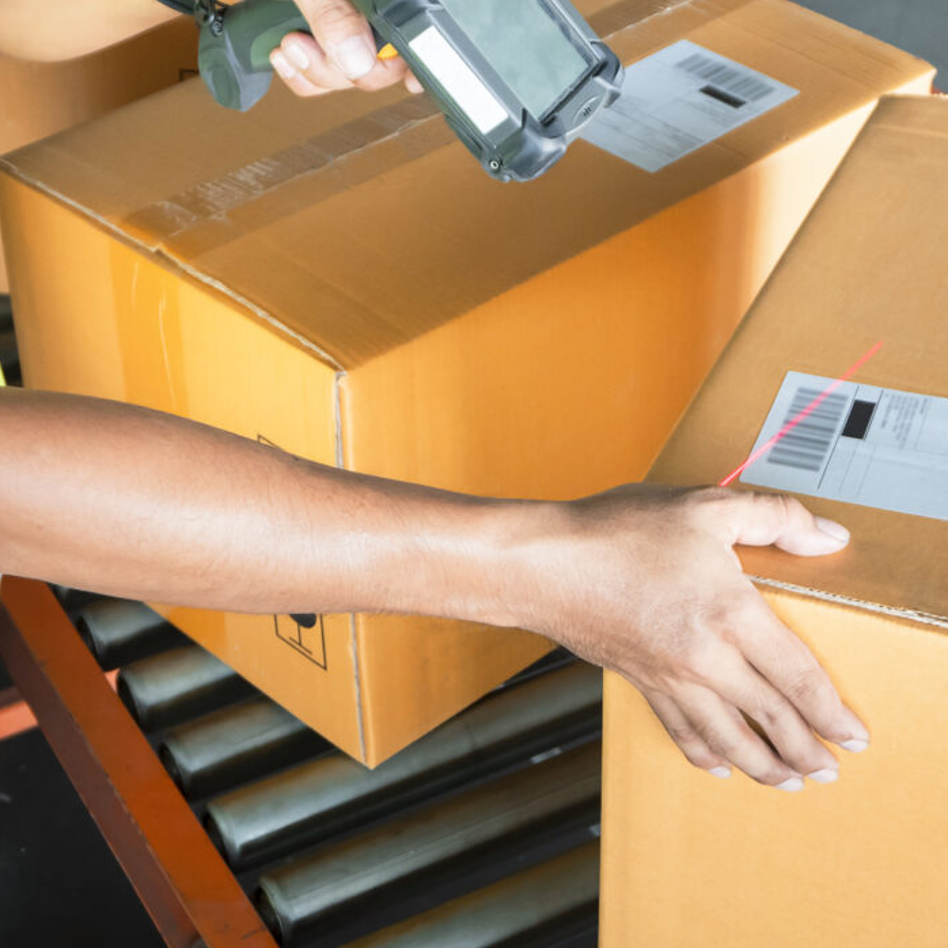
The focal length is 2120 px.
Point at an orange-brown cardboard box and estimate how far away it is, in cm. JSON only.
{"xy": [421, 292], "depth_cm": 97.4}
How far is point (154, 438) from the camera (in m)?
0.793
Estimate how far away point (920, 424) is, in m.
0.841
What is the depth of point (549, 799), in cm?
110.6
